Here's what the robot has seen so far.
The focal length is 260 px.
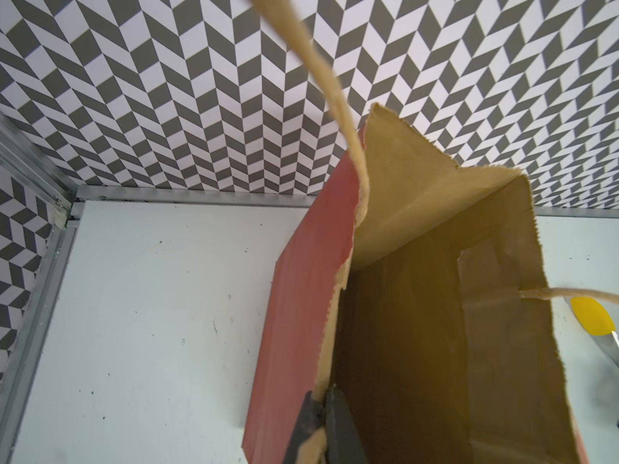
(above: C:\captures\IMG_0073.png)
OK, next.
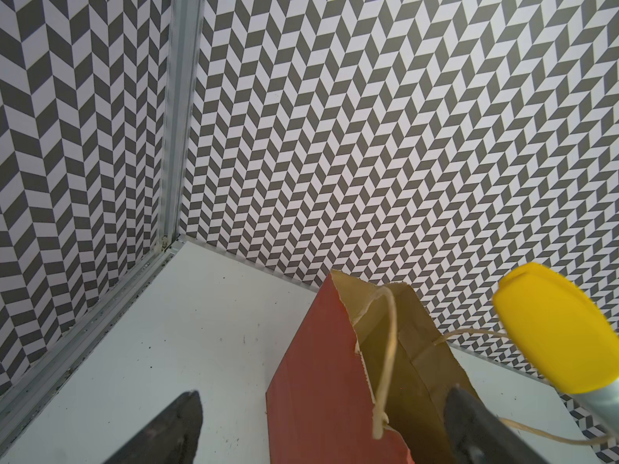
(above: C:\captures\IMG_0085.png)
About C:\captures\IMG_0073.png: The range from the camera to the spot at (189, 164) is 33.4 cm.
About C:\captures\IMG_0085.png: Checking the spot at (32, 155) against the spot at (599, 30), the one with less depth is the spot at (32, 155).
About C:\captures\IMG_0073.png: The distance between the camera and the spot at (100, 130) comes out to 28.0 cm.
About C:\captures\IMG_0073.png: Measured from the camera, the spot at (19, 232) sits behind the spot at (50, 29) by 11.1 cm.
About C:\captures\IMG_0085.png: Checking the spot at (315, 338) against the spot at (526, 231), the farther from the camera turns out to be the spot at (526, 231).
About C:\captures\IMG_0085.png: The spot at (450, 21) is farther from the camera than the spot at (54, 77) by 13.9 cm.
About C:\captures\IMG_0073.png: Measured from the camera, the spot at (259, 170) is 35.5 cm away.
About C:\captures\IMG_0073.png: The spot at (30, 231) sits 32.4 cm from the camera.
